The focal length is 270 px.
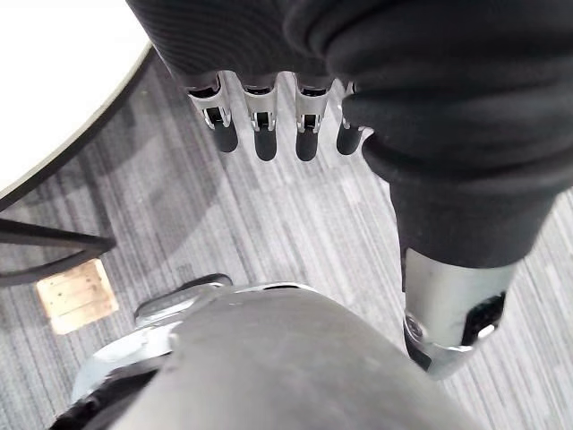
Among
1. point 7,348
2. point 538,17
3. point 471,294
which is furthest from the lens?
point 7,348

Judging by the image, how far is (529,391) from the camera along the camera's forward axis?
27.01 inches

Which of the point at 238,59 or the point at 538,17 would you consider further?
the point at 238,59

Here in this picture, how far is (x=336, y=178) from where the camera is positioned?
2.156ft

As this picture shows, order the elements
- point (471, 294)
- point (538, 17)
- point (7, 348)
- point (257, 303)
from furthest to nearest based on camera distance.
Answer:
point (7, 348)
point (257, 303)
point (471, 294)
point (538, 17)

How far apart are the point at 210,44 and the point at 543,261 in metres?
0.957

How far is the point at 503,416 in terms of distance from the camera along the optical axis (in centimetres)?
67.1

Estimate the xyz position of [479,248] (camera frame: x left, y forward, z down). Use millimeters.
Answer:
(-42, 62, 6)

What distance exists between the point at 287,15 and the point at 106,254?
66.4cm

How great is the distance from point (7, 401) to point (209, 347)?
0.762 meters

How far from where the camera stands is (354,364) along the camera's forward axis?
0.326 feet

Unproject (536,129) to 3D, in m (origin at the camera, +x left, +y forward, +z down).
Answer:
(-0.041, 0.046, -0.016)

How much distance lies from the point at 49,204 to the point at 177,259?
0.286 metres

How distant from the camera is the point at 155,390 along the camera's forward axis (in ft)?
0.323

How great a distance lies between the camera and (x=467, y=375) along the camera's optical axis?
2.184 ft

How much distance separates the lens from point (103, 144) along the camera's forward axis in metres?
0.592

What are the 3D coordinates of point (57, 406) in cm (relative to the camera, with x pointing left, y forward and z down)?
(48.3, 54.6, 37.4)

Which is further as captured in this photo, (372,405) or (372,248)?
(372,248)

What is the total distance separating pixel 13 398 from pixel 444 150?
2.824ft

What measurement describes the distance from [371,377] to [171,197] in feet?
1.966

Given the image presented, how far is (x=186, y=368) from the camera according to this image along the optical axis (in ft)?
0.344

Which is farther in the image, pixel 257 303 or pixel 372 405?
pixel 257 303

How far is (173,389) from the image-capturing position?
0.096 metres
